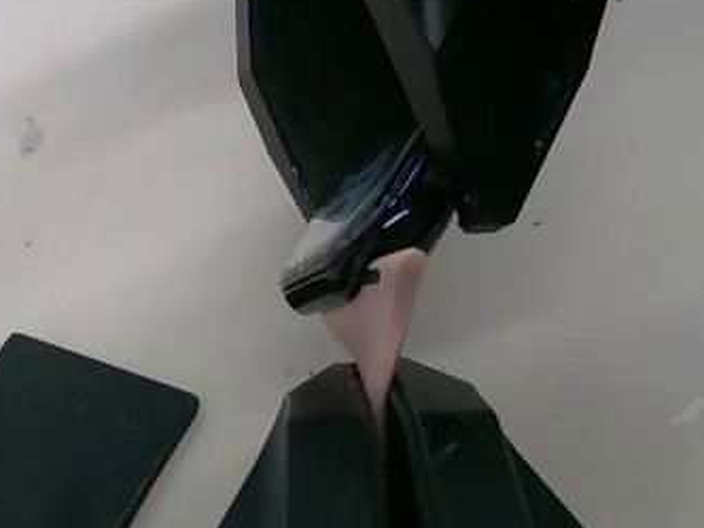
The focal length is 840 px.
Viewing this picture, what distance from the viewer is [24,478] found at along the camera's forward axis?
0.17m

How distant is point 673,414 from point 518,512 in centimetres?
8.8

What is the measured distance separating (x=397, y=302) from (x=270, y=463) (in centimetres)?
2.5

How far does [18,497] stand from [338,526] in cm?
13.1

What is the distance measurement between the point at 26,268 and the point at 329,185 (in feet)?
0.42

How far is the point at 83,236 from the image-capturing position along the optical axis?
21.8cm

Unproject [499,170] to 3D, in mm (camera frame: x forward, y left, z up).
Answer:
(92, -16, 10)

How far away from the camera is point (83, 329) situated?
0.20 m

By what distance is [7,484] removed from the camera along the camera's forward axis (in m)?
0.17

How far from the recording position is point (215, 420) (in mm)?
173

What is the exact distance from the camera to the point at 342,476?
6.9 centimetres

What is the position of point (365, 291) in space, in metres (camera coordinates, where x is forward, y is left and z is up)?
(0.093, -0.001, -0.003)

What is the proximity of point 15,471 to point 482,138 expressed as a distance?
5.37 inches

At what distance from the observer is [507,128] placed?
0.09 metres

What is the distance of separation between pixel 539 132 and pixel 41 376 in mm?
140

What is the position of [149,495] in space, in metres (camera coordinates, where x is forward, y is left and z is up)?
(0.166, 0.042, -0.048)

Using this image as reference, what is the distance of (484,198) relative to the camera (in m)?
0.09

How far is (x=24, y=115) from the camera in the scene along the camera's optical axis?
255 mm
